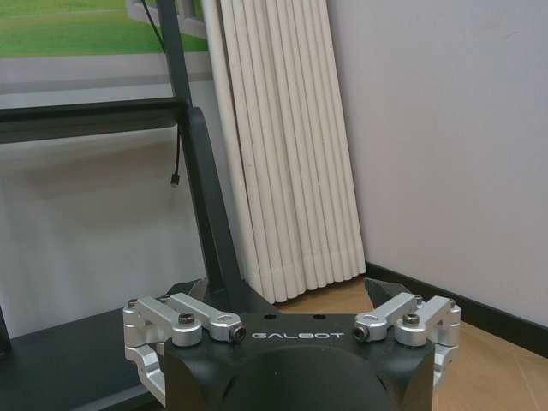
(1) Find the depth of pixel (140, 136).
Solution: 950 mm
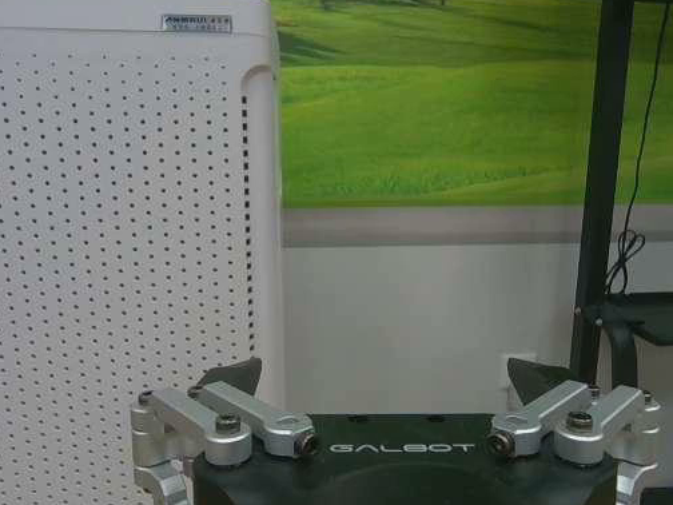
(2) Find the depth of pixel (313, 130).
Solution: 1074 mm
